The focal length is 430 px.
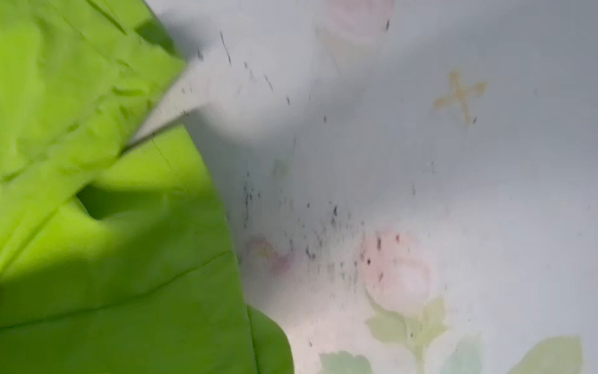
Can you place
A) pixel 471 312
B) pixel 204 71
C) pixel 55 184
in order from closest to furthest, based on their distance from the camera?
1. pixel 55 184
2. pixel 471 312
3. pixel 204 71

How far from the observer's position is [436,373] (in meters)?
0.23

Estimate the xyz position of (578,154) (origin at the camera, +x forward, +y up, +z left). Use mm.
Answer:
(254, 11, -131)

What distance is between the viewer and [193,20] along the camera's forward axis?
10.39 inches

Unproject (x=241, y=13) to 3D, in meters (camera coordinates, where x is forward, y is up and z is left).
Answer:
(0.265, 0.090, 0.035)

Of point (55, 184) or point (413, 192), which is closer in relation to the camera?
point (55, 184)

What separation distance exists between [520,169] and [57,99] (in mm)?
247

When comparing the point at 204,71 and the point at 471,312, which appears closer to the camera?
the point at 471,312

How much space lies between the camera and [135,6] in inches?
10.24

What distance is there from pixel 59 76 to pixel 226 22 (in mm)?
100

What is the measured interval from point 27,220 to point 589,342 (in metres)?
0.29

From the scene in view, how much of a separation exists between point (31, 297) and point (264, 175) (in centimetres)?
14.8

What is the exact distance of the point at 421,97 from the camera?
0.846ft

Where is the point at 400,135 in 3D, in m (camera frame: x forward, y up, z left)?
(0.254, 0.023, -0.050)

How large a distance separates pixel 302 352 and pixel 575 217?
146 mm

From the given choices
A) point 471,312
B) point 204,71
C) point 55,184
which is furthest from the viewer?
point 204,71

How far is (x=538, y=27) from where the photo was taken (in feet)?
0.87

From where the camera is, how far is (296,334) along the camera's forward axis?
234 mm

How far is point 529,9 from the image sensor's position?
0.27m

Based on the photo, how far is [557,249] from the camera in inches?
9.65

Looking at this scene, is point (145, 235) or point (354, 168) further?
point (354, 168)

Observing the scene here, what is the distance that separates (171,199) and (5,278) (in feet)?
0.35

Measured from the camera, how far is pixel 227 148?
0.25 metres
